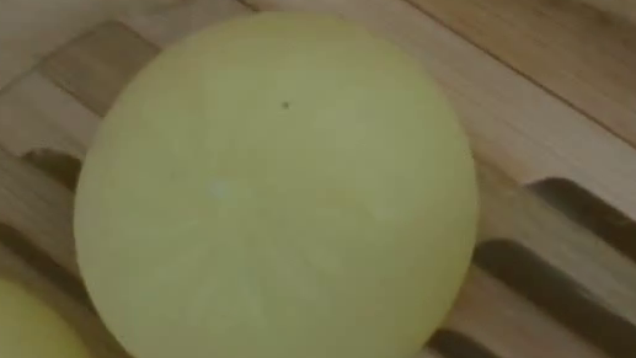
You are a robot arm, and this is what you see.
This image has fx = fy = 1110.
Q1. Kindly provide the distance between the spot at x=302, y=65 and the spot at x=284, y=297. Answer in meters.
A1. 0.030 m

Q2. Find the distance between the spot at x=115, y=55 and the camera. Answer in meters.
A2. 0.191 m

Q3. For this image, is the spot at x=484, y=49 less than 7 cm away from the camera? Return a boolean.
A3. false

